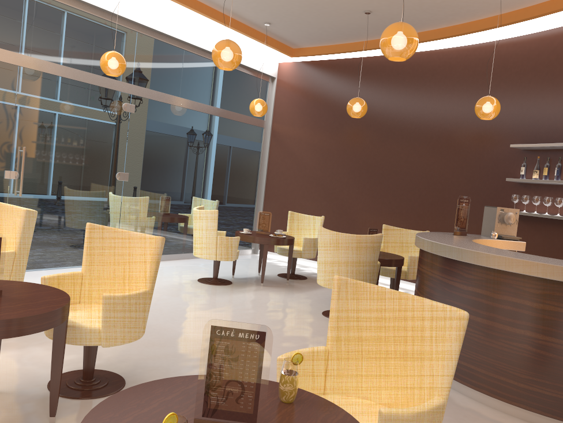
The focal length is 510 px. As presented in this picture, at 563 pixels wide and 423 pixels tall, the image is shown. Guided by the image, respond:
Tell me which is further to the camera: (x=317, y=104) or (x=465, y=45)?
(x=317, y=104)

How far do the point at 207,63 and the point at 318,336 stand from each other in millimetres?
5401

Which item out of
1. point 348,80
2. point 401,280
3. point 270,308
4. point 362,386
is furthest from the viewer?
point 348,80

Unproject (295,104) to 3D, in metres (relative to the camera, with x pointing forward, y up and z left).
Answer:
(9.77, 2.04, -0.27)

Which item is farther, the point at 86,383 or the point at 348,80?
the point at 348,80

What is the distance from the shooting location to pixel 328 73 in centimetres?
935

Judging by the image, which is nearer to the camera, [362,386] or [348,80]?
[362,386]

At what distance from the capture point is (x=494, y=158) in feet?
23.6

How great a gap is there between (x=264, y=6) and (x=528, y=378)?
609cm

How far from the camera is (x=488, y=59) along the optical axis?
289 inches

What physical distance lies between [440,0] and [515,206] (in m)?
2.88

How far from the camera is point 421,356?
2.27 m

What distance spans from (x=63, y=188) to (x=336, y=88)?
4976 mm

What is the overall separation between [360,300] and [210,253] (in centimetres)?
445

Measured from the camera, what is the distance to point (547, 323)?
11.2 feet

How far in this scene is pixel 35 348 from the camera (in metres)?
3.89

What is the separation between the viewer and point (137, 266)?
11.8ft

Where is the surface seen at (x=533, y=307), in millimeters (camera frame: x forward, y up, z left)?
(3458, -647, -1711)

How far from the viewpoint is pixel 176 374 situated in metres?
3.68

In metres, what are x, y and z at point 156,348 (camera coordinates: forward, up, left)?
(4.18, -1.11, 1.02)

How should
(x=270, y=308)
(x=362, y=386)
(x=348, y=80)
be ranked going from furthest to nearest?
1. (x=348, y=80)
2. (x=270, y=308)
3. (x=362, y=386)

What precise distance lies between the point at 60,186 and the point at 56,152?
0.45m

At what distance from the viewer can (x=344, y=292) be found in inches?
97.8
